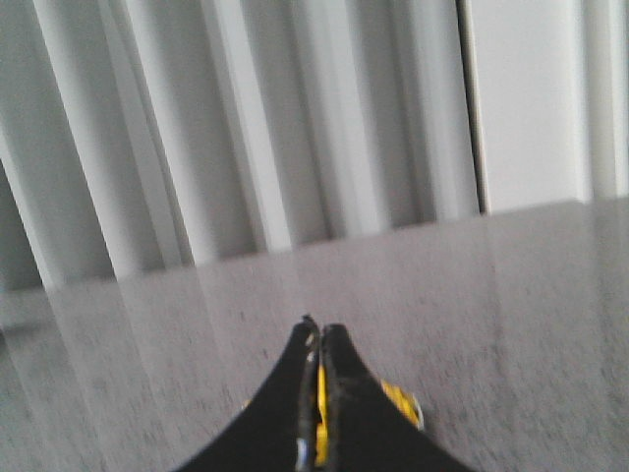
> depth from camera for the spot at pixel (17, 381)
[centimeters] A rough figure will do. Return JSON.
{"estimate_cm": 44}
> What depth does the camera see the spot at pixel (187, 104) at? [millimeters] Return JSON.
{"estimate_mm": 650}
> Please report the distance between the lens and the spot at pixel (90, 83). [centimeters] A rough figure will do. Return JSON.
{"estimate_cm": 65}
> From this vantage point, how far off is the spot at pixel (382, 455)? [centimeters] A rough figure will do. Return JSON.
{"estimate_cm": 6}
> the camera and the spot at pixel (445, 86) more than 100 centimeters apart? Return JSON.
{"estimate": false}
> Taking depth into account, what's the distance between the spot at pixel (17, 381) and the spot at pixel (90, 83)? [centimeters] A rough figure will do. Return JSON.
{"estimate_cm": 40}
